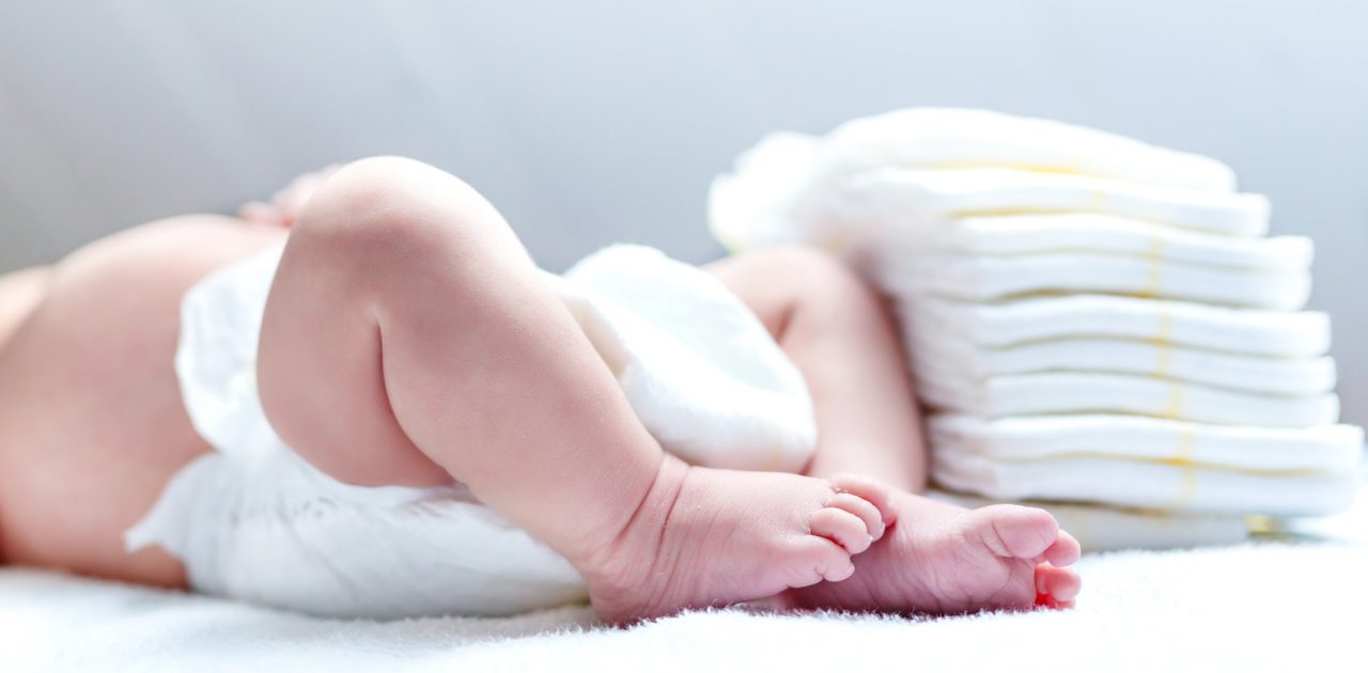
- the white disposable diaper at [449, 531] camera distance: 423 mm
